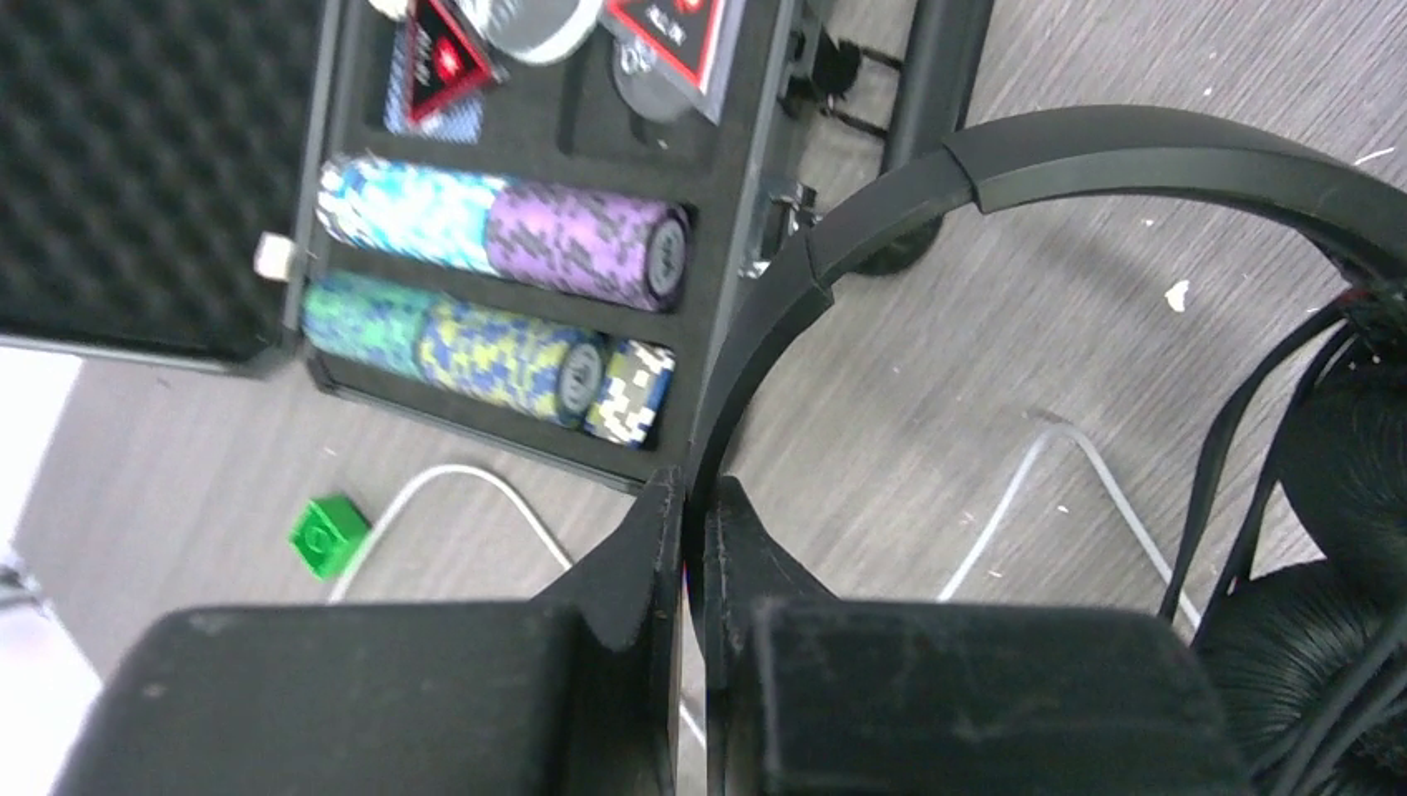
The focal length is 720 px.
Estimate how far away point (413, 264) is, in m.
0.307
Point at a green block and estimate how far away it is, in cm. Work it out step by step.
Pixel: (329, 531)
Edges: (307, 564), (350, 501)
Size in pixels = sqrt((350 - 307)^2 + (564 - 501)^2) = 76 px
Actual size ≈ 4.1 cm
Depth = focal length * actual size / size in pixels = 720 * 4.1 / 76 = 38.8 cm
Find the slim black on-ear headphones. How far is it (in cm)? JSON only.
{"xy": [1062, 153], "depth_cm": 8.7}
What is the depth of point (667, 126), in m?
0.272
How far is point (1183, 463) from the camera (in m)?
0.244
